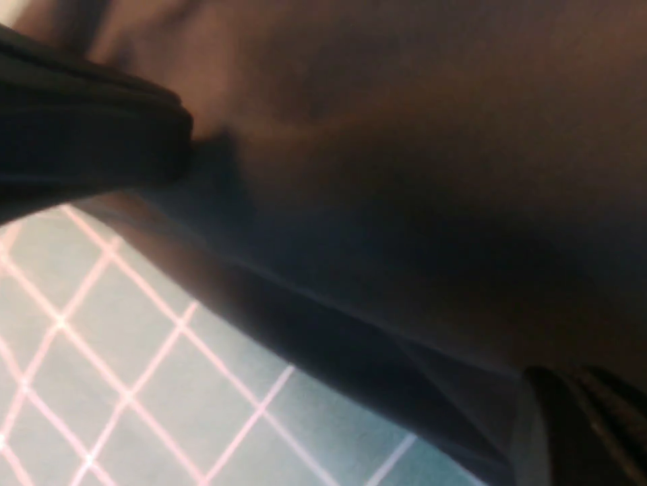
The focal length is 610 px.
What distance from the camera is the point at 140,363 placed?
9.76 inches

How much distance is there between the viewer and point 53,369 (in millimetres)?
268

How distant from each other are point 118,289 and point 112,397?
0.144 feet

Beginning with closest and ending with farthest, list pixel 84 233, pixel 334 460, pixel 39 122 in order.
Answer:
pixel 39 122
pixel 334 460
pixel 84 233

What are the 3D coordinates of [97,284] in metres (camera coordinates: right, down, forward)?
(-0.094, 0.017, 0.258)

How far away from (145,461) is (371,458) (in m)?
0.098

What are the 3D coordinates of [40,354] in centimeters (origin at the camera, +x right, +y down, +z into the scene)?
(-12.4, 4.9, 27.2)

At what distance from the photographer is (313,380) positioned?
0.211 metres

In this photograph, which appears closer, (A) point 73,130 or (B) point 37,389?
(A) point 73,130

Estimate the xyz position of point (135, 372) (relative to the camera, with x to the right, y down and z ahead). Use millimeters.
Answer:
(-76, 52, 249)

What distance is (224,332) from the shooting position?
23.0 cm

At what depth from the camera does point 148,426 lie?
24.5 cm

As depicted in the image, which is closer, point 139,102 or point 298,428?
point 139,102

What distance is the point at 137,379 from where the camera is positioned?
0.248 meters

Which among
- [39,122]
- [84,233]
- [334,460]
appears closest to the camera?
[39,122]

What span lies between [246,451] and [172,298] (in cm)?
6.5

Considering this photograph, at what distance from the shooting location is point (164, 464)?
0.788ft

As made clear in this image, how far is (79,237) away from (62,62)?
13.0cm

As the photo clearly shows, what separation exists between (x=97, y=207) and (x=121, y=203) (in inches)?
0.81

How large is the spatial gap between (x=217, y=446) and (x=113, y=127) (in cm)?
13.0

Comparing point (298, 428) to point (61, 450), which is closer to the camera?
point (298, 428)

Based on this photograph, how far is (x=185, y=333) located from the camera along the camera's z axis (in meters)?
0.239

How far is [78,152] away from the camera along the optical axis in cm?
14.9
